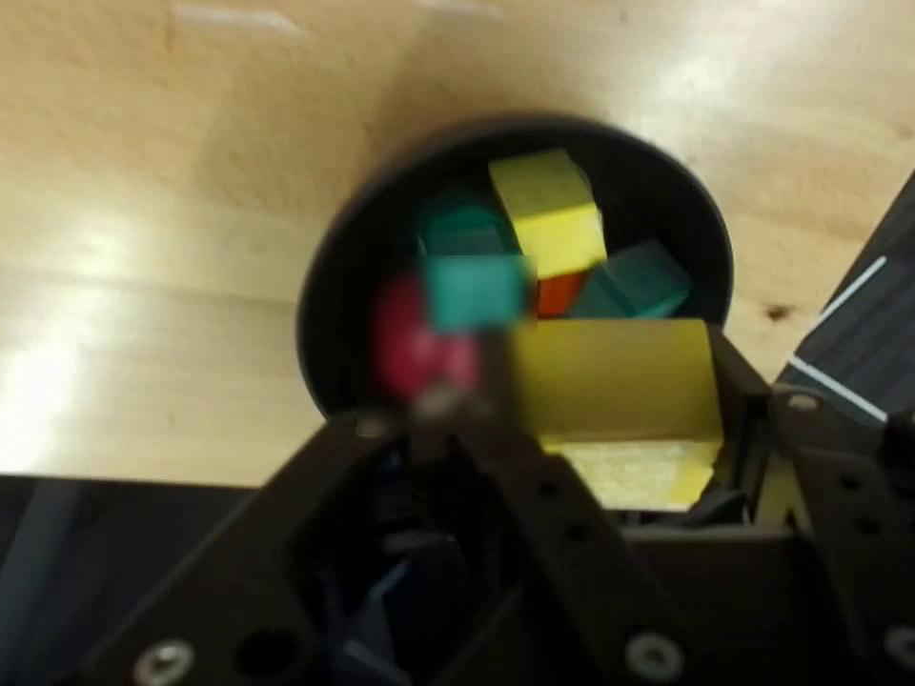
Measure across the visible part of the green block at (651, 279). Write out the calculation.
True size ≈ 4.3 cm
Endpoints: (587, 279), (689, 279)
Size in the image = 689 − 587 = 102 px
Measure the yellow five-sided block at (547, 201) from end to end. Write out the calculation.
True size ≈ 5.0 cm
Endpoints: (528, 156), (577, 270)
Size in the image = √((577 − 528)² + (270 − 156)²) = 124 px
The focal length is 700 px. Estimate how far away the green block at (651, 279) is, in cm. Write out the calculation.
Depth = focal length × true size ÷ size in the image = 700 × 4.3 ÷ 102 = 29.5 cm
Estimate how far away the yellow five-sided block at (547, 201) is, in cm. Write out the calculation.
Depth = focal length × true size ÷ size in the image = 700 × 5.0 ÷ 124 = 28.2 cm
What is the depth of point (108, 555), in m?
1.263
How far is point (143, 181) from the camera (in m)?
0.272
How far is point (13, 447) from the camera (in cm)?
33.4
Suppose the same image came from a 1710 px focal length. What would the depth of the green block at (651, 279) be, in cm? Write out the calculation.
Depth = focal length × true size ÷ size in the image = 1710 × 4.3 ÷ 102 = 72.1 cm
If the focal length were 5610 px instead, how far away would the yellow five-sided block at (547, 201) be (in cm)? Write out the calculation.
Depth = focal length × true size ÷ size in the image = 5610 × 5.0 ÷ 124 = 226.2 cm
